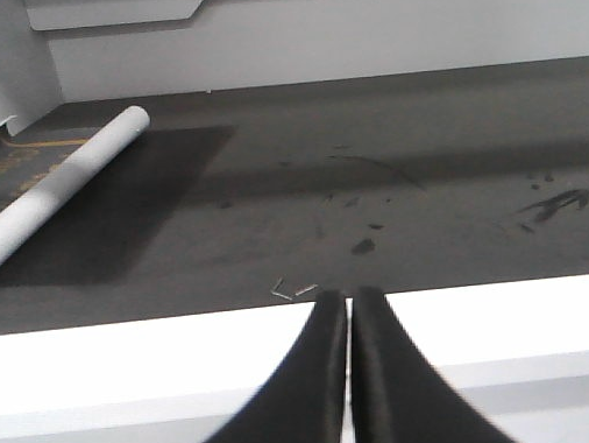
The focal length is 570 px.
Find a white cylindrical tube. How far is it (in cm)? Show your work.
Pixel: (32, 209)
Opposite edges: (50, 173), (71, 196)
Size in the image = √((71 - 50)² + (196 - 173)²) = 31 px
True size ≈ 3.0 cm
Distance = focal length × true size / size in the image = 570 × 3.0 / 31 = 55.2 cm
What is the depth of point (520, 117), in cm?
75.4
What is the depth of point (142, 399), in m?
0.309
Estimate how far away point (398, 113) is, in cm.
81.6
